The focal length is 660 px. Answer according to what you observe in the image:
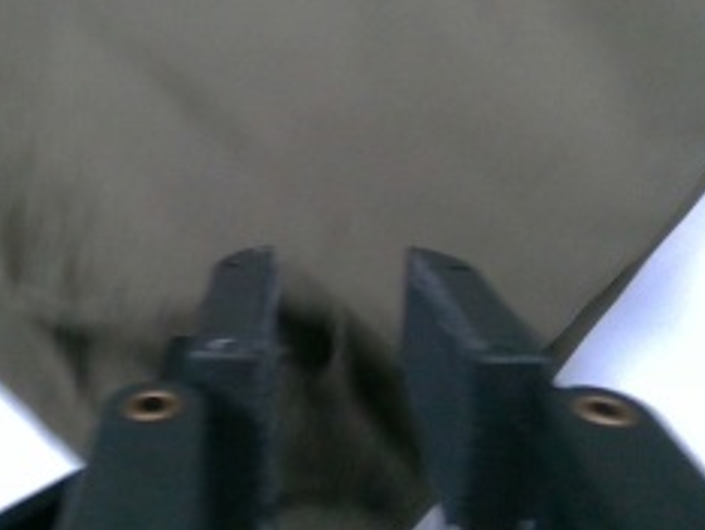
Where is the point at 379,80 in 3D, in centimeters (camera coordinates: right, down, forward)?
(0.6, -4.6, 16.4)

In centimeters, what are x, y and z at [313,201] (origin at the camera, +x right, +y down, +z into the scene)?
(-0.9, -1.4, 14.3)

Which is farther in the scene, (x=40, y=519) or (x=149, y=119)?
(x=149, y=119)

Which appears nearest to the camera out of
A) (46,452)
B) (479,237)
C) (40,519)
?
(40,519)

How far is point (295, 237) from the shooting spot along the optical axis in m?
0.14

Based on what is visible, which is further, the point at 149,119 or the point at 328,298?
the point at 149,119

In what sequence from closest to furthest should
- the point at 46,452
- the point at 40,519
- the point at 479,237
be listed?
the point at 40,519, the point at 46,452, the point at 479,237

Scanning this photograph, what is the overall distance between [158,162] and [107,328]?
0.145 ft

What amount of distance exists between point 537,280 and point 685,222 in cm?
3.2

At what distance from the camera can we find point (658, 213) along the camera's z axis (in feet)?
0.46

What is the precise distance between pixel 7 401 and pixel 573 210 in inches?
4.63

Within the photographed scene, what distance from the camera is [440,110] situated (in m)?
0.16

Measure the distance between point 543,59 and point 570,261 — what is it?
0.06 meters

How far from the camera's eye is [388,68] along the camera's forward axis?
165 millimetres

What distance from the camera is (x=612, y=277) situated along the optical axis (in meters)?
0.13

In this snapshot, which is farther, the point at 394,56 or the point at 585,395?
the point at 394,56

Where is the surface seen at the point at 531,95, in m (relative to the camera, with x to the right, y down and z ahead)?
(0.041, -0.040, 0.158)

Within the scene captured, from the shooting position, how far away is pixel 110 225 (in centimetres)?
13.8

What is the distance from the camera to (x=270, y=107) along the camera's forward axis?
6.25 inches

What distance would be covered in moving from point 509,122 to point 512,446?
0.10m

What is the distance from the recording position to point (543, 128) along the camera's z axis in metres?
0.15

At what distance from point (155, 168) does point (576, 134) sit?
0.310 ft

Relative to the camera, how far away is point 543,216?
14.1 cm
